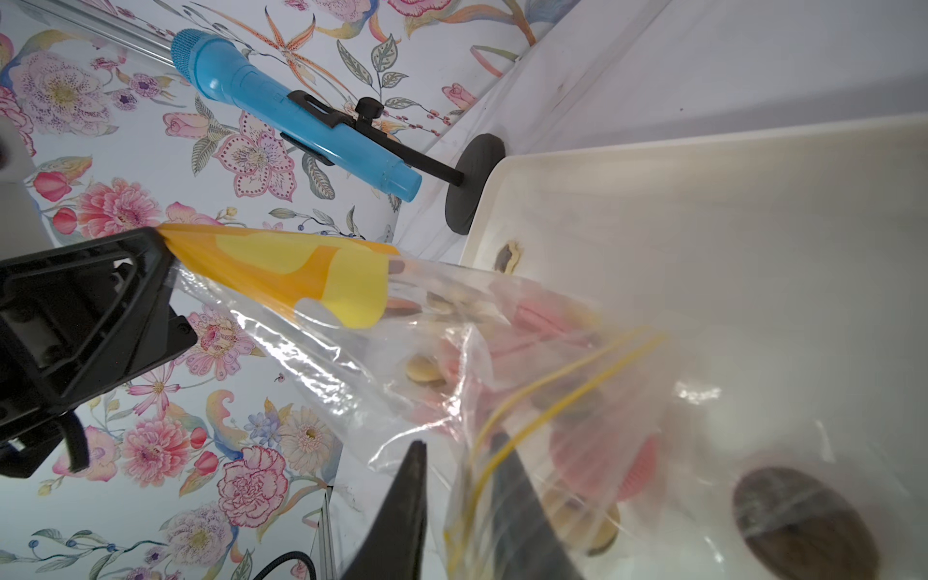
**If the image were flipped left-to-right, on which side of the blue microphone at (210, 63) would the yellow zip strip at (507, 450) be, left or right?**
Left

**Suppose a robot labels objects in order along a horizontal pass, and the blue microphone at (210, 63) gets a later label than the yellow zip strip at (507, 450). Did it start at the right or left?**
Right

